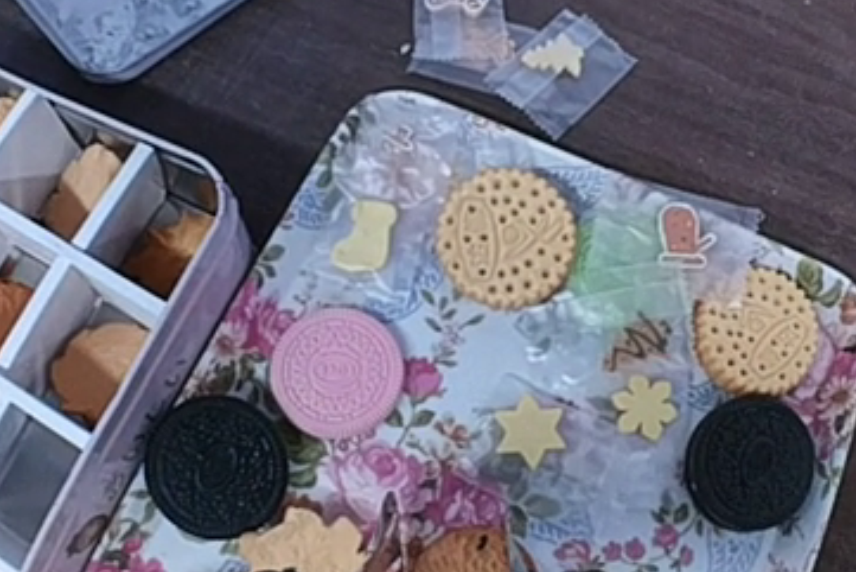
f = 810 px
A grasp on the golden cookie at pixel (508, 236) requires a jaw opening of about 46 mm.
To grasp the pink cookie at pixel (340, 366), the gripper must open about 43 mm.
